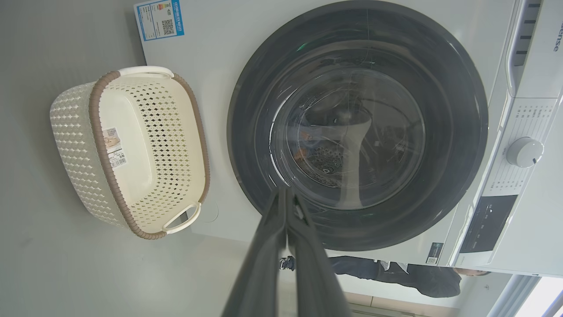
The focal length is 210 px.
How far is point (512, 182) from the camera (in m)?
0.343
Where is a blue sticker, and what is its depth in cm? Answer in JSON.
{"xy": [159, 13], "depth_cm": 37.6}
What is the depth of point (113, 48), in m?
0.390
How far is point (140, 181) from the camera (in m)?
0.460
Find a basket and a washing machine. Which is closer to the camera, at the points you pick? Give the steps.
Basket: pixel (128, 129), depth ≈ 42.5 cm
Washing machine: pixel (364, 96), depth ≈ 38.4 cm
Depths: 38.4 < 42.5
Closer: washing machine
